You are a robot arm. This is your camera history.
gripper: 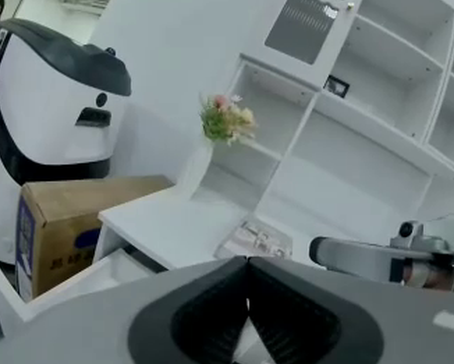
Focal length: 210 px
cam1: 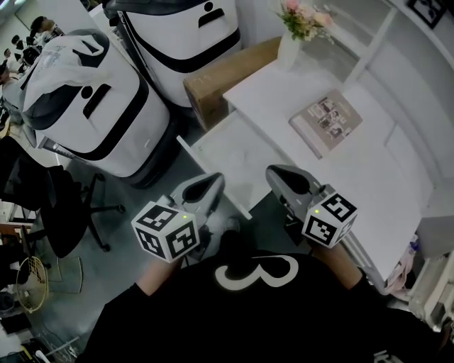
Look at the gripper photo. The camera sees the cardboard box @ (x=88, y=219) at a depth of 52.4 cm.
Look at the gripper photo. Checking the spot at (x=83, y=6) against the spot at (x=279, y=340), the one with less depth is the spot at (x=279, y=340).
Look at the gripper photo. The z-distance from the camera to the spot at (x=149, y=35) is 100.6 cm.
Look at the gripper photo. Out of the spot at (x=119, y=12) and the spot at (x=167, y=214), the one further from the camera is the spot at (x=119, y=12).
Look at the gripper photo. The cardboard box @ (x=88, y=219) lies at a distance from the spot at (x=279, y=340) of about 59.1 cm.
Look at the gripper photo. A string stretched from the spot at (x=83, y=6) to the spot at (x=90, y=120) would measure 556.9 cm.
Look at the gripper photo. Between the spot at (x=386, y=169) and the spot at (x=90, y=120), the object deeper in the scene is the spot at (x=386, y=169).
